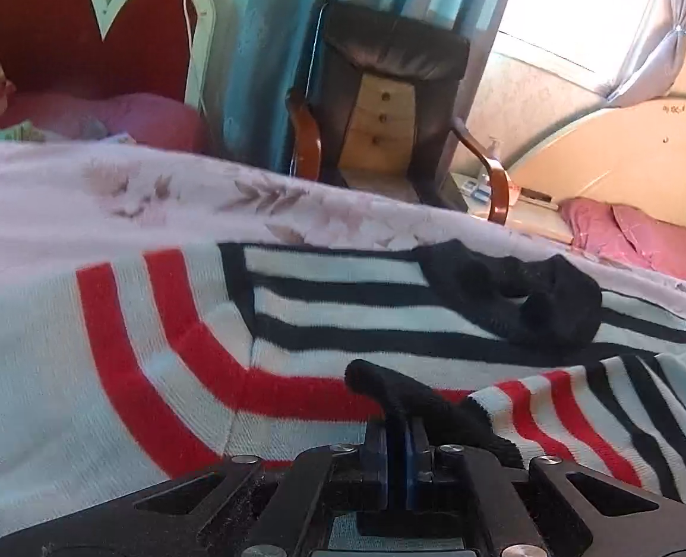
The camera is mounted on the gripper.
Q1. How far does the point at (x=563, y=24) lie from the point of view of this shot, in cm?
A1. 125.2 cm

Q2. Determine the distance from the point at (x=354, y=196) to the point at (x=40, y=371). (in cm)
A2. 24.4 cm

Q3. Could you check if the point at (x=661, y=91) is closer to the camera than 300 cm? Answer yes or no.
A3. yes

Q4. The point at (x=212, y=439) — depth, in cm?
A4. 15.7 cm

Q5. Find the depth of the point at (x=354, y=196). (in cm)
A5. 33.1 cm

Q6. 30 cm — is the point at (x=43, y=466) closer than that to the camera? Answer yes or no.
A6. yes

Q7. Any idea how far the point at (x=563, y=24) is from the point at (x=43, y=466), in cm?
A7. 173.3 cm

